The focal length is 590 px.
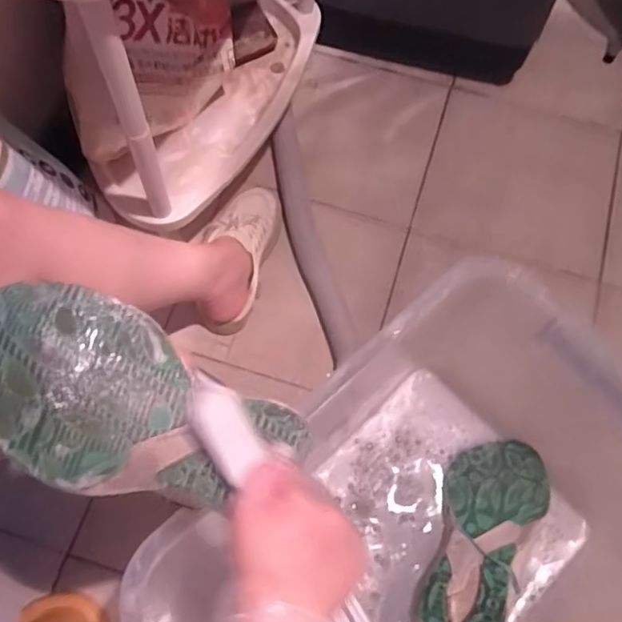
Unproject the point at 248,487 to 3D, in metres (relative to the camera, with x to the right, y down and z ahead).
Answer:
(-0.040, 0.113, 0.373)

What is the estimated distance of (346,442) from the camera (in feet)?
2.399

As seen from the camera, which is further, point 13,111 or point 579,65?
point 579,65

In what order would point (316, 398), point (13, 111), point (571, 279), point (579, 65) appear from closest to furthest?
point (316, 398) < point (13, 111) < point (571, 279) < point (579, 65)

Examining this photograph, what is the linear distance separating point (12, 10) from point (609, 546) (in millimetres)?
915

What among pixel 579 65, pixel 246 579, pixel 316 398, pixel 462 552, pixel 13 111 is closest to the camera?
pixel 246 579

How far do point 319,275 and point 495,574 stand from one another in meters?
0.470

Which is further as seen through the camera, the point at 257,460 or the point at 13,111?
the point at 13,111

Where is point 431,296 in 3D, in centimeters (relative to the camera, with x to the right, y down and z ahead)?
(11.2, -1.3, 54.9)

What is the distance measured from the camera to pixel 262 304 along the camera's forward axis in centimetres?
86.8

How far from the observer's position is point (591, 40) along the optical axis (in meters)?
1.112

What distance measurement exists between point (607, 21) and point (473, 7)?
0.461 m

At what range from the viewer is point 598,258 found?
0.963m

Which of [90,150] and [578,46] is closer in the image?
[90,150]

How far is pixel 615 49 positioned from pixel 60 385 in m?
1.136

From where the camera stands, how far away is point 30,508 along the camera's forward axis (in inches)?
28.92

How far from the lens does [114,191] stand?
814mm

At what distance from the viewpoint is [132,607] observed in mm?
434

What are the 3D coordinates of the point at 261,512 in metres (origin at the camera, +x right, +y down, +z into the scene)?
(-0.031, 0.127, 0.365)

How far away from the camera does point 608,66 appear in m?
1.095

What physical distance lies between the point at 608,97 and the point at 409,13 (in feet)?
1.298

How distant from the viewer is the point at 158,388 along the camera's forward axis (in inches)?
14.61

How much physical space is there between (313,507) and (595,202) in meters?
0.863
